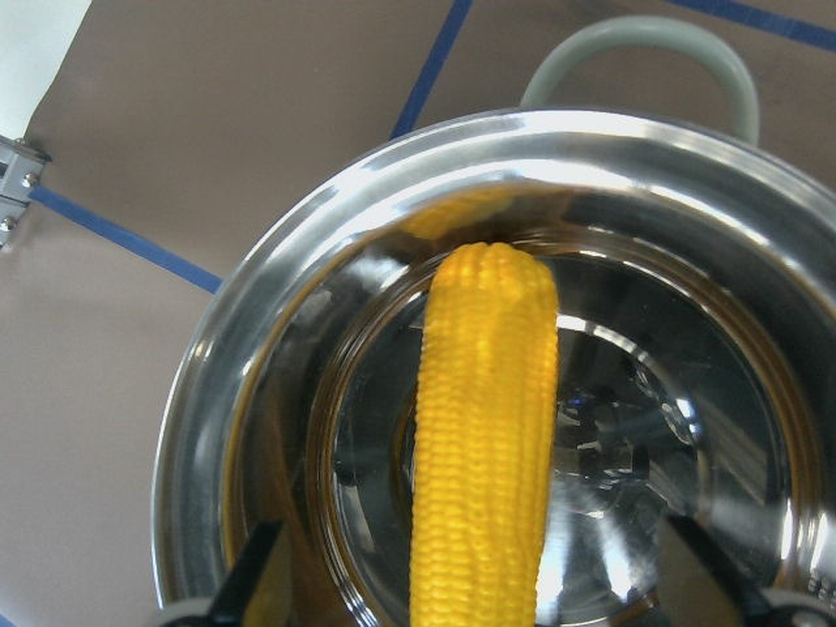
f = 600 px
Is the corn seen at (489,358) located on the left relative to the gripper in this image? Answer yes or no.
no
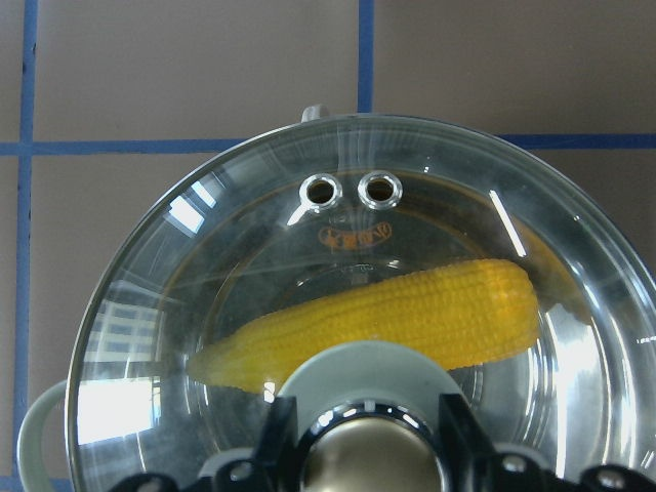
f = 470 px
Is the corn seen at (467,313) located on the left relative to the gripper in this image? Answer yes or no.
no
